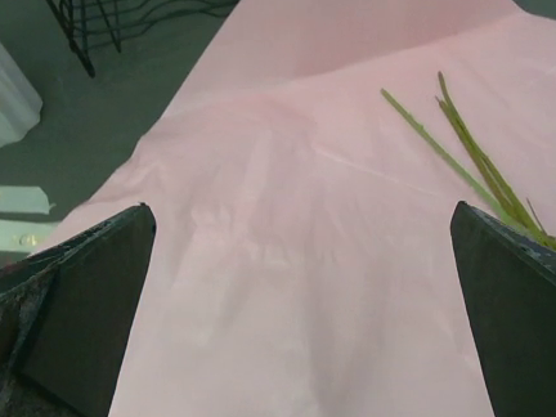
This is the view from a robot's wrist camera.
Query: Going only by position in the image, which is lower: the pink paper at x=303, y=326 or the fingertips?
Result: The pink paper at x=303, y=326.
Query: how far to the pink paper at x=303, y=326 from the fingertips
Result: 25.5 cm.
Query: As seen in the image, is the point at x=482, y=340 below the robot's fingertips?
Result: Yes.
